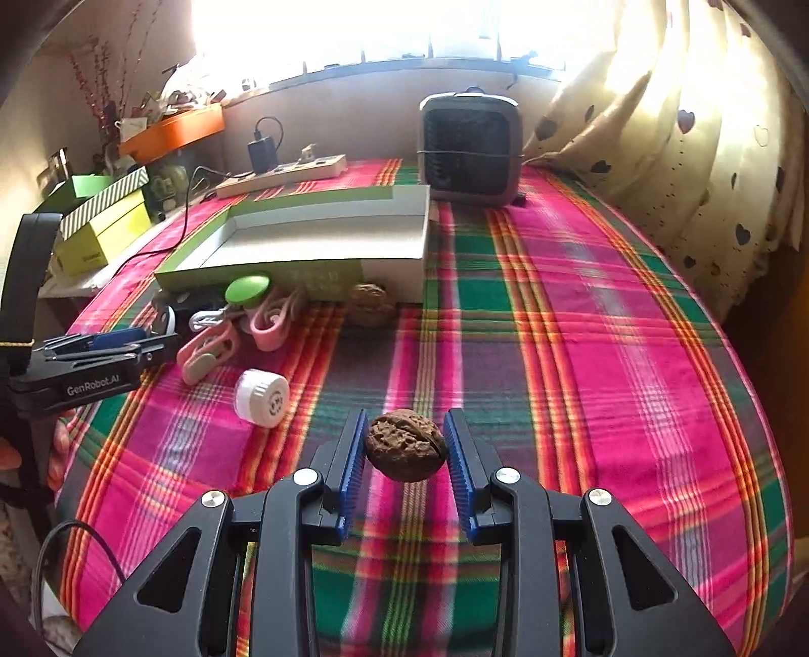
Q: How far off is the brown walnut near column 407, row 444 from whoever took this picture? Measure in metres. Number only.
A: 0.096
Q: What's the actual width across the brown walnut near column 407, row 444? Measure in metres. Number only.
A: 0.025
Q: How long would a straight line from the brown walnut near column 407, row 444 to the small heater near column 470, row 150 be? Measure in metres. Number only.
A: 0.304
